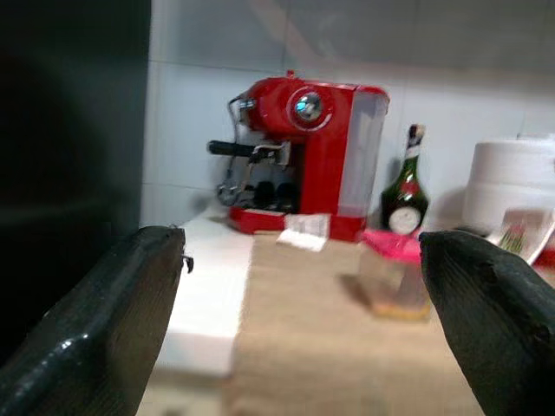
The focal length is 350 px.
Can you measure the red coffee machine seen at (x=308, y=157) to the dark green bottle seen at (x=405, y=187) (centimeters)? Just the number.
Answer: 24.5
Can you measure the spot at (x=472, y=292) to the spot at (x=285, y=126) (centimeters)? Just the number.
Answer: 54.0
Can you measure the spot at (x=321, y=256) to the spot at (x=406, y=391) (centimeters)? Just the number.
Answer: 27.1
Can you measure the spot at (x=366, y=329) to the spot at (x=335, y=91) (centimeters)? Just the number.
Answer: 40.7
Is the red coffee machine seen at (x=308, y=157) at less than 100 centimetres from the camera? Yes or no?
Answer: yes
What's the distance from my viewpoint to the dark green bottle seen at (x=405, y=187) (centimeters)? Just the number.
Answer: 71.7
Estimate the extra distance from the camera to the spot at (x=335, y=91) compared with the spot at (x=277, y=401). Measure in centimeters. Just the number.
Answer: 32.7
